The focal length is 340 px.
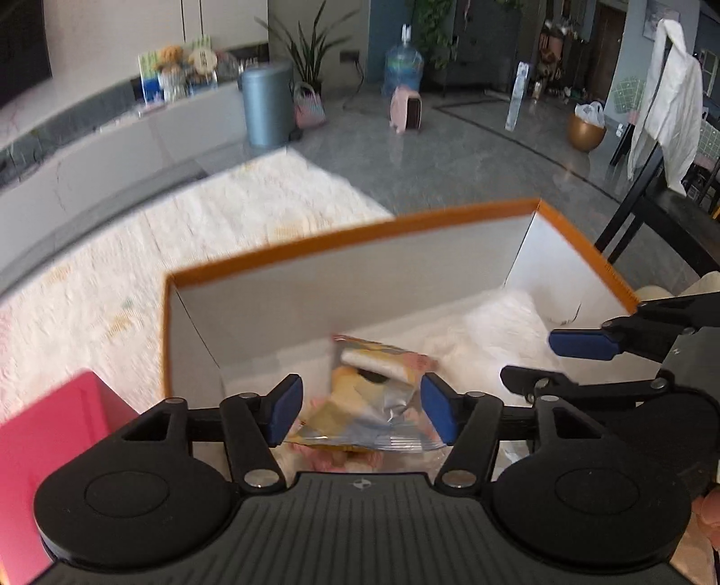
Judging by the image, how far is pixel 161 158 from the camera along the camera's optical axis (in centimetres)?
127.4

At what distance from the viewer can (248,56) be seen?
4.637 ft

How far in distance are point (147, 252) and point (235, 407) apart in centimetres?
35.0

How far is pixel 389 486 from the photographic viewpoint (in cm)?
5.9

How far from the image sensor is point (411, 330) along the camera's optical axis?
0.264 m

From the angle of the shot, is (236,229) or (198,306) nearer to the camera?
(198,306)

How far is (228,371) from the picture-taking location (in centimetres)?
23.5

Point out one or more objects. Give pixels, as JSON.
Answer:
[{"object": "orange-rimmed cardboard box", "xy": [342, 234]}, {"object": "pink-red box", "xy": [50, 441]}]

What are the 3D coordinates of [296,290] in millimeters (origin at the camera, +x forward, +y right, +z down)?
(216, -42, -7)

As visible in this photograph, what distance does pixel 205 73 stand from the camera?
124.5 centimetres

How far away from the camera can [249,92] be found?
1.244 metres

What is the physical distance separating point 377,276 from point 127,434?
0.604 ft

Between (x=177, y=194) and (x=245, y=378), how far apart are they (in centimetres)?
34.4

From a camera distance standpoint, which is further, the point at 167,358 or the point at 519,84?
the point at 519,84

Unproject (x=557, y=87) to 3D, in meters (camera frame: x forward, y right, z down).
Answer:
(3.291, 2.667, -2.905)

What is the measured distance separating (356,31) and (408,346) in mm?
2303

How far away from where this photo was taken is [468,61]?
2.076 meters

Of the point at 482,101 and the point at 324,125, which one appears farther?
the point at 482,101
